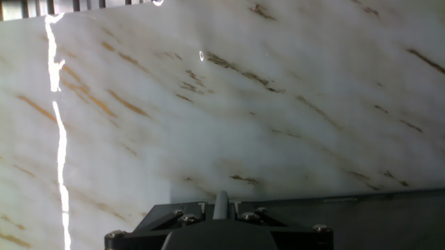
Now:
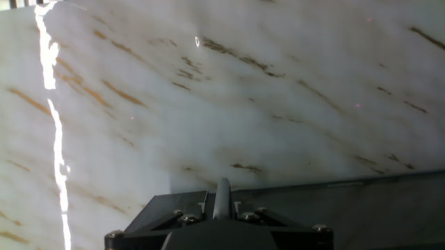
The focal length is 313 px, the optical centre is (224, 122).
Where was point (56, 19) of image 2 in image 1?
[66, 28]
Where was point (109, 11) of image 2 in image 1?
[117, 24]
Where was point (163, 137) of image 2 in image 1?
[164, 147]
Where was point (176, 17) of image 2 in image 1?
[182, 32]
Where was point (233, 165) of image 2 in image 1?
[232, 177]
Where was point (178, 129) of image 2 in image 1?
[180, 140]
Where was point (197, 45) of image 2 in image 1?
[202, 59]
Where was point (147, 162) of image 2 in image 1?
[149, 170]
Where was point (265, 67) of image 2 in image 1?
[267, 82]
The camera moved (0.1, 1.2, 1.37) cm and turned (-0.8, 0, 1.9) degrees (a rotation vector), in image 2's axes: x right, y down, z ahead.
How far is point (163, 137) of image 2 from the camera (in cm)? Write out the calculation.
Match in image 1: (164, 147)
Lens distortion: small
Without the rotation = (164, 147) rotated by (0.8, 0, -1.9) degrees = (165, 145)
Parallax in y = 145 - 137 = 8 px, too small to triangulate
Depth ~ 47.1 cm
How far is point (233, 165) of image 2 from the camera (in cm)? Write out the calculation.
Match in image 1: (232, 177)
Lens distortion: small
Without the rotation = (232, 177) rotated by (0.8, 0, -1.9) degrees = (234, 172)
Parallax in y = 172 - 165 = 7 px, too small to triangulate
Depth ~ 47.2 cm
